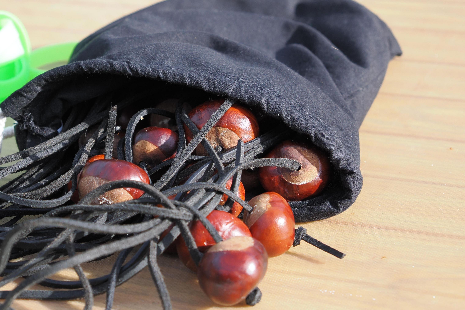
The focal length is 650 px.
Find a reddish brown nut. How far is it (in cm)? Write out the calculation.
Position in the image: (224, 126)
Endpoints: (184, 124), (258, 126)
Span in the image = √((258 - 184)² + (126 - 124)²) = 74 px
True span ≈ 3.1 cm
Depth = focal length × true span / span in the image = 650 × 3.1 / 74 = 27.2 cm
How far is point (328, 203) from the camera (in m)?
0.272
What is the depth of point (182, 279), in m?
0.250
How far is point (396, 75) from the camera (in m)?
0.395
